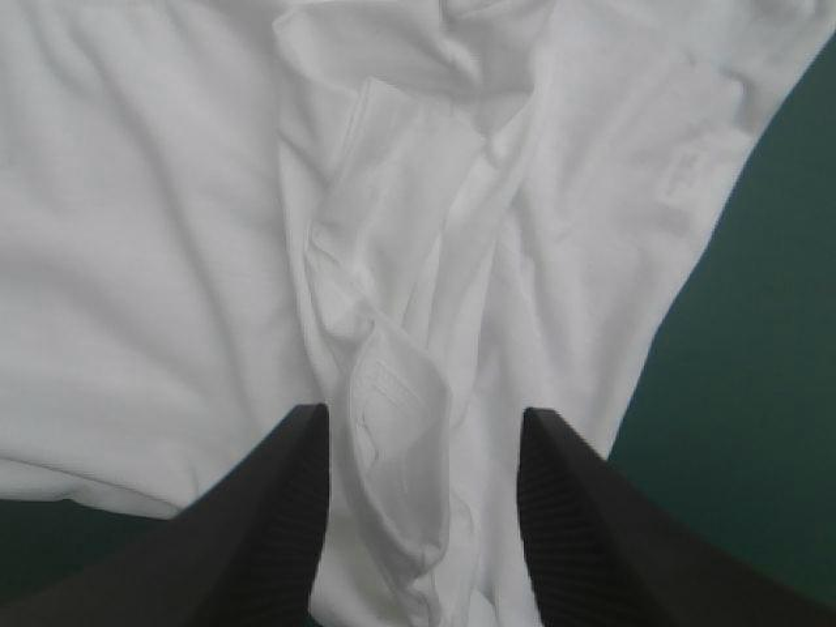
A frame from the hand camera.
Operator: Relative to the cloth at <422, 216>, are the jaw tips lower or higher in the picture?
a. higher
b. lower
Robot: b. lower
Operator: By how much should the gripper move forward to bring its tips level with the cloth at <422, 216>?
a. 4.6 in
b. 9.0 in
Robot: a. 4.6 in
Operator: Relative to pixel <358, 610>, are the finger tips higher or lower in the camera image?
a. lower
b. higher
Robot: b. higher
